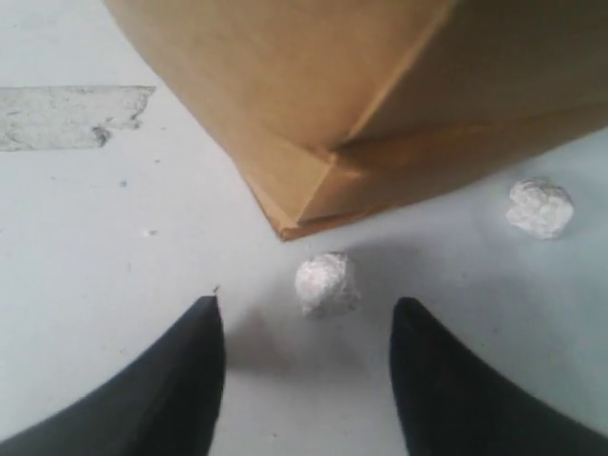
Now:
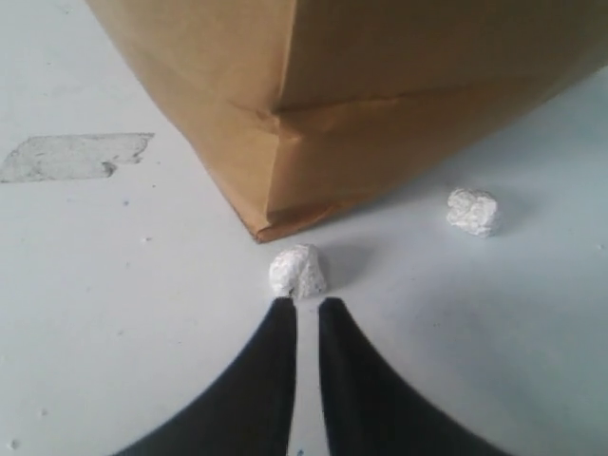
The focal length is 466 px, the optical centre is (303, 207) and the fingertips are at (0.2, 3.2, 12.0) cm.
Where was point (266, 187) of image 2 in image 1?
[303, 203]
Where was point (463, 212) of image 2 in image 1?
[529, 213]
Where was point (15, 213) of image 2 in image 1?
out of view
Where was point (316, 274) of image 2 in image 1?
[352, 294]
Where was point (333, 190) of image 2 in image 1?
[385, 201]
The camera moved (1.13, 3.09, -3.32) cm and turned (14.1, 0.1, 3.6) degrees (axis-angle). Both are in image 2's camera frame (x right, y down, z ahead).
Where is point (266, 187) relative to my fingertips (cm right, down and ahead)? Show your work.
In image 1: (303, 203)
Lens distortion: small
Corrected for the turn = (303, 203) rotated by (-14.1, -0.1, -3.6) degrees = (306, 320)
Disparity in y = 320 - 187 = 133 px
Pixels from centre = 320 - 207 = 113 px
Depth = (focal length · move down - pixels from centre · move ahead) / disparity = (466 · 3.09 - 113 · (-3.32)) / 133 = (1439.94 - (-375.16)) / 133 = 1815.1 / 133 = 13.6 cm
Right of the camera = (x - centre x) · depth / focal length = (266 - 303) · 13.6 / 466 = -1.1 cm
Down from the camera = (y - centre y) · depth / focal length = (187 - 207) · 13.6 / 466 = -0.6 cm
From the fingertips = (right, down, depth) - fingertips = (-1.1, -0.6, 13.6) - (0.2, 3.2, 12.0) = (-1.3, -3.8, 1.6) cm
Between the fingers? no
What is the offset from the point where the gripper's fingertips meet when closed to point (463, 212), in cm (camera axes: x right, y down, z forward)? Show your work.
In image 1: (529, 213)
Lens distortion: small
Corrected for the turn = (529, 213) rotated by (-14.1, -0.1, -3.6) degrees = (538, 315)
Disparity in y = 315 - 212 = 103 px
Pixels from centre = 315 - 207 = 108 px
Depth = (focal length · move down - pixels from centre · move ahead) / disparity = (466 · 3.09 - 108 · (-3.32)) / 103 = (1439.94 - (-358.56)) / 103 = 1798.5 / 103 = 17.5 cm
Right of the camera = (x - centre x) · depth / focal length = (463 - 303) · 17.5 / 466 = 6.0 cm
Down from the camera = (y - centre y) · depth / focal length = (212 - 207) · 17.5 / 466 = 0.2 cm
From the fingertips = (right, down, depth) - fingertips = (6.0, 0.2, 17.5) - (0.2, 3.2, 12.0) = (5.8, -3.0, 5.5) cm
Between the fingers? no
